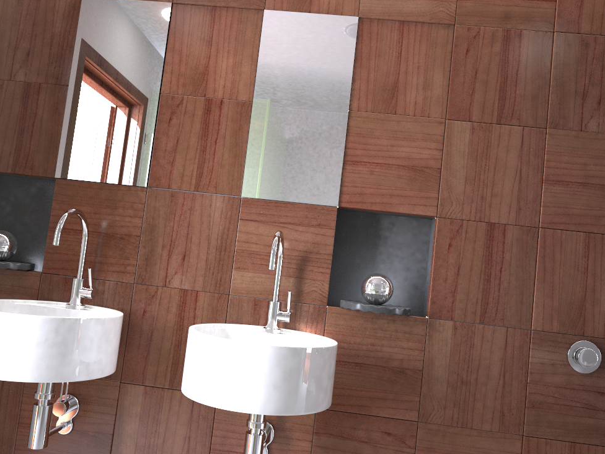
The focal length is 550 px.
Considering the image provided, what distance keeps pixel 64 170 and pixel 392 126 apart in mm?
1099

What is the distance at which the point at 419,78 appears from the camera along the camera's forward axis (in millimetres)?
1787

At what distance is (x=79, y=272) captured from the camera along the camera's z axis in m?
1.75

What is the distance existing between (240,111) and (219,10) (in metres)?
0.36

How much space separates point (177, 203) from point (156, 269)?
0.22m

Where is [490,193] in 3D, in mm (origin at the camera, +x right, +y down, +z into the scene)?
(593, -105, 1734)

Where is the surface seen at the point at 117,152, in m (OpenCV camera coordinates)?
(-0.62, -0.25, 1.83)

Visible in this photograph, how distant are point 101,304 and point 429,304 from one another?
106 centimetres

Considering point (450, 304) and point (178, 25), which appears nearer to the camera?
point (450, 304)

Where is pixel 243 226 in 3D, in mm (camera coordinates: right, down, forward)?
(-190, -3, 1784)

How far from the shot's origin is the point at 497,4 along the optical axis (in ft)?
5.86

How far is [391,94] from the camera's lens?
179 centimetres

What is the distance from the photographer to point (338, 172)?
1.77 metres

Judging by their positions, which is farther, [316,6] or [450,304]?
[316,6]

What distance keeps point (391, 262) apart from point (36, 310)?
115 centimetres

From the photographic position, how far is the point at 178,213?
71.0 inches

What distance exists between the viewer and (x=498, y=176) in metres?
1.74

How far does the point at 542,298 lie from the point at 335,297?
2.13ft

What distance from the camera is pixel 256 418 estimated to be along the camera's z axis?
155 cm

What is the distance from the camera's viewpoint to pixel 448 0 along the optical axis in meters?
1.80
